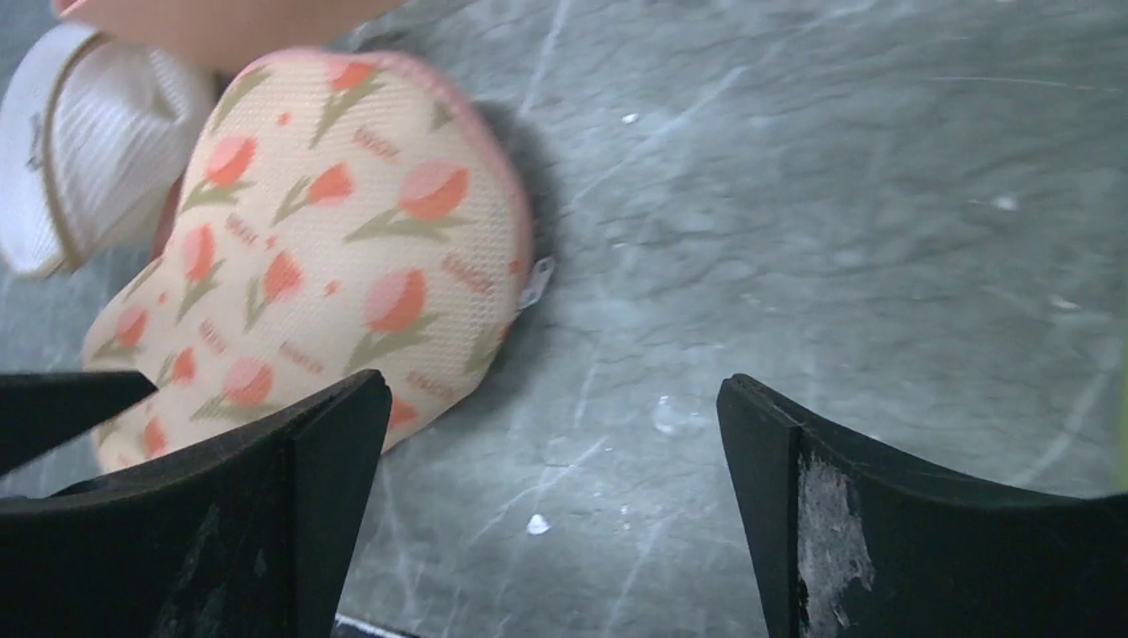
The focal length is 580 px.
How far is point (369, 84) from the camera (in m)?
0.235
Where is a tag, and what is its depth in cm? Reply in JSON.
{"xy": [546, 265], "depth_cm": 25.4}
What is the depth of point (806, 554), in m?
0.093
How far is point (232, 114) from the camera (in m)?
0.254
